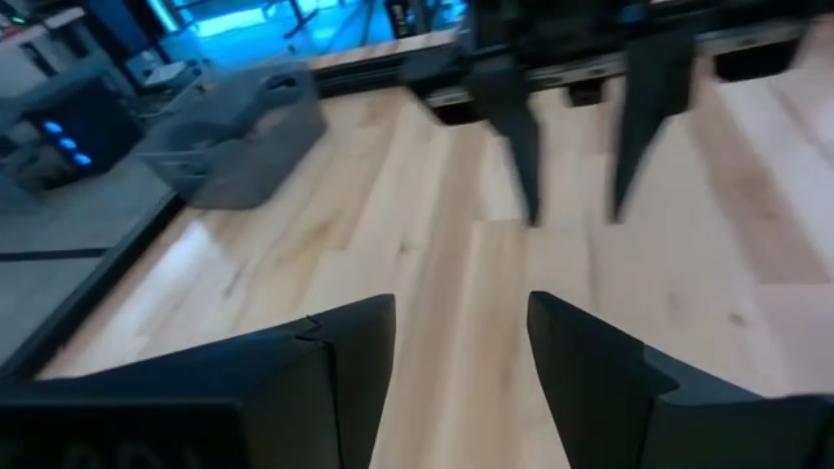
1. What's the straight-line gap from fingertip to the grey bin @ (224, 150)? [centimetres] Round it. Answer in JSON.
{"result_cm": 39}
